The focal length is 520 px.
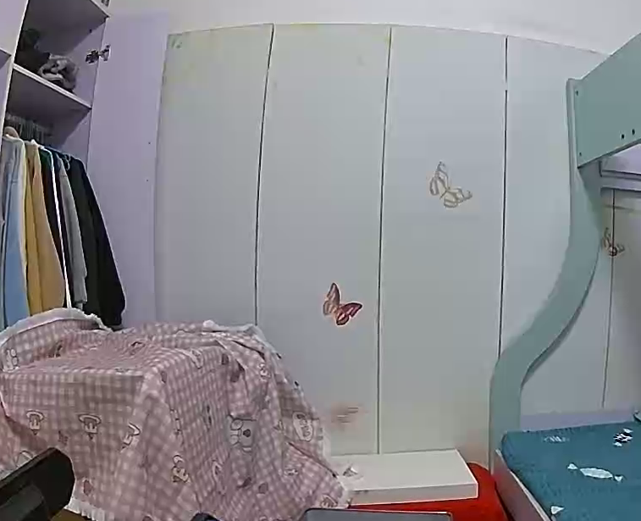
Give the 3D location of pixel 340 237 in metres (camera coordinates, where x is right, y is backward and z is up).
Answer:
(0.063, -1.668, 0.073)

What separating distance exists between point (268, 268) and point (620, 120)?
114.3 cm

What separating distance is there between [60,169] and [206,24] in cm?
71.5

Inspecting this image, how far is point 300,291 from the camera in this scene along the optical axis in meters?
1.674

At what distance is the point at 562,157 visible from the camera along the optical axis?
1.608 metres

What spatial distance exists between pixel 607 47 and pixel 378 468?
66.49 inches

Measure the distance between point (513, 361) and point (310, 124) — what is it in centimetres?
101.8

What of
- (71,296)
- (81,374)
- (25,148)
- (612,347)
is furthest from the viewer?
(612,347)

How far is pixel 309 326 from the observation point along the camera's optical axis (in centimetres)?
166.9

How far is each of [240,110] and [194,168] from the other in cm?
23.7

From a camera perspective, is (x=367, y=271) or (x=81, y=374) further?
(x=367, y=271)

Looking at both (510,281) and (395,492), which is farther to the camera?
(510,281)

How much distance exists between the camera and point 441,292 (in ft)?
5.371

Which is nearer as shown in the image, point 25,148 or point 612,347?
point 25,148

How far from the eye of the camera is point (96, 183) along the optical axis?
1630mm

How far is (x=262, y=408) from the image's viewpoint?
1317 millimetres

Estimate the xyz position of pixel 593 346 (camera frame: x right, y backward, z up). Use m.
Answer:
(0.913, -1.575, -0.267)

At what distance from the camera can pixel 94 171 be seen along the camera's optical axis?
1.630m

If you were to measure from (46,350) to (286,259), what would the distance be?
31.26 inches

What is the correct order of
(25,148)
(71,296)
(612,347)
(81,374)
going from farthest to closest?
(612,347)
(71,296)
(25,148)
(81,374)

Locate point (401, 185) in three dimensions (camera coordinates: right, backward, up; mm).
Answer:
(251, -1654, 243)

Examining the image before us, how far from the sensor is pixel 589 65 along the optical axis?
63.29 inches

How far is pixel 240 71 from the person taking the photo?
1702 mm
